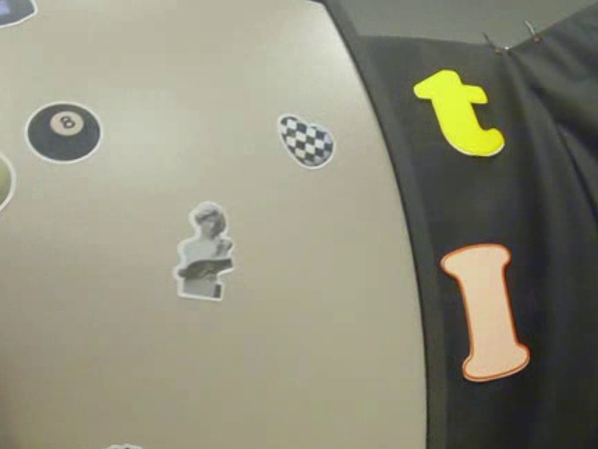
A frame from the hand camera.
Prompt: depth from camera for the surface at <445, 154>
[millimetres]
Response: 972 millimetres

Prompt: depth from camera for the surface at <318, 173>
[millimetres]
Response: 315 millimetres

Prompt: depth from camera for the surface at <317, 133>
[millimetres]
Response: 327 millimetres

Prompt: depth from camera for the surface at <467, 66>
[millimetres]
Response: 1113 millimetres

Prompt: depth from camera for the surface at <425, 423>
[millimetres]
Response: 298 millimetres

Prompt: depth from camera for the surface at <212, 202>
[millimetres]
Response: 272 millimetres

